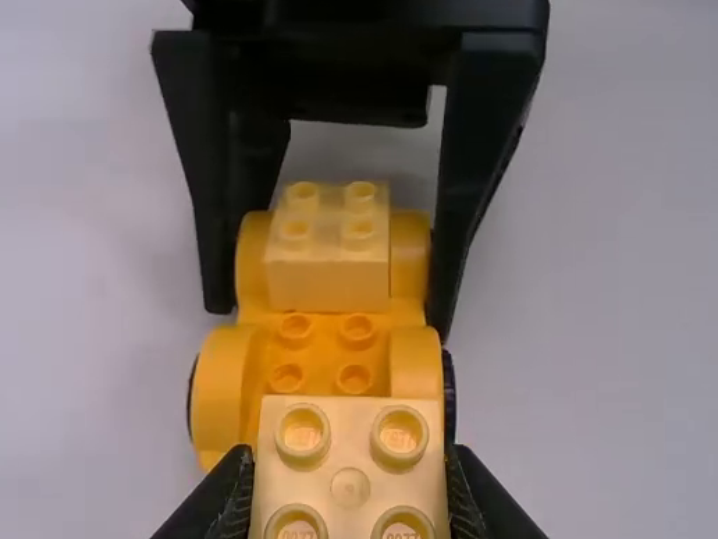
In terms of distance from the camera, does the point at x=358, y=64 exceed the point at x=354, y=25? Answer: Yes
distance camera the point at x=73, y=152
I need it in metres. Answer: 0.221 meters or so.
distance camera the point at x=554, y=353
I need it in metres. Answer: The camera is 0.174 meters from the point at x=554, y=353.
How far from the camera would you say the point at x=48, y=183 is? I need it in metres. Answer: Depth: 0.210 meters.
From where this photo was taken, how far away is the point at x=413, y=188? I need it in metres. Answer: Around 0.215 meters.
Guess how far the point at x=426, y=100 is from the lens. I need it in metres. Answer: Roughly 0.178 meters from the viewpoint.
